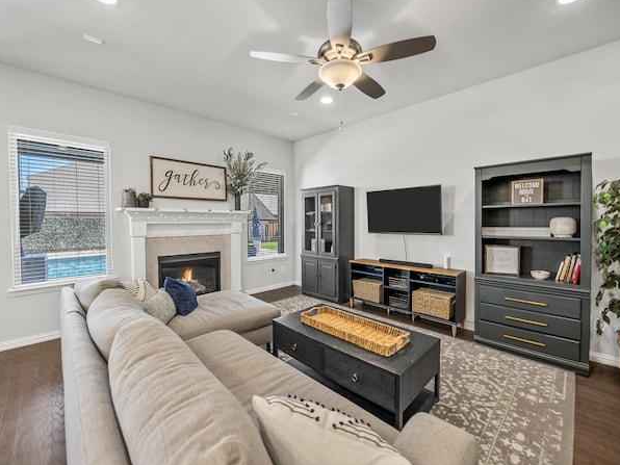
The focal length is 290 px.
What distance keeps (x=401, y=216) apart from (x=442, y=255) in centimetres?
74

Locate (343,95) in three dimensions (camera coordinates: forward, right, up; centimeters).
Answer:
(363, 44, 177)

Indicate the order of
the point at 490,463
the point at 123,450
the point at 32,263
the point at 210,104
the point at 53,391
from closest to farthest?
the point at 123,450 → the point at 490,463 → the point at 53,391 → the point at 32,263 → the point at 210,104

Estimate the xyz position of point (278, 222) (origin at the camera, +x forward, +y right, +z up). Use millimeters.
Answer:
(5648, -621, 212)

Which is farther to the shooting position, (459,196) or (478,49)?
(459,196)

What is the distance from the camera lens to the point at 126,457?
0.78 m

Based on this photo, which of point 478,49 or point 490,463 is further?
point 478,49

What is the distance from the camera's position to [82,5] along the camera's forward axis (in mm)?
2124

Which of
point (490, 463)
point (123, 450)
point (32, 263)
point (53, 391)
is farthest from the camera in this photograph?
point (32, 263)

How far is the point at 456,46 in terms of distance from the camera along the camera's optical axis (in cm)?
258

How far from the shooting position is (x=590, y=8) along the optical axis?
83.4 inches

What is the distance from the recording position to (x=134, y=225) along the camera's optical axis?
3.71 meters

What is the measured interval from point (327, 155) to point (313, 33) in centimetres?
279

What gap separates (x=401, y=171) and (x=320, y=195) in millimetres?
1321

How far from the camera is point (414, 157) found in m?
3.99

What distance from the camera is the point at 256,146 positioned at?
5121mm

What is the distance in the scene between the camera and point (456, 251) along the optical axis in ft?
11.9

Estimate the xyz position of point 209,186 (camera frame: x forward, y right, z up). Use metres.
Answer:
(4.51, -1.58, 0.73)

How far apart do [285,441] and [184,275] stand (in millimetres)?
3879

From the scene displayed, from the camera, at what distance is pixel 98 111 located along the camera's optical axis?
138 inches

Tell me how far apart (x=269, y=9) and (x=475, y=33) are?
176 centimetres

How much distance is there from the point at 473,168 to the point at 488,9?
1576mm

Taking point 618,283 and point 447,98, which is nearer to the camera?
point 618,283
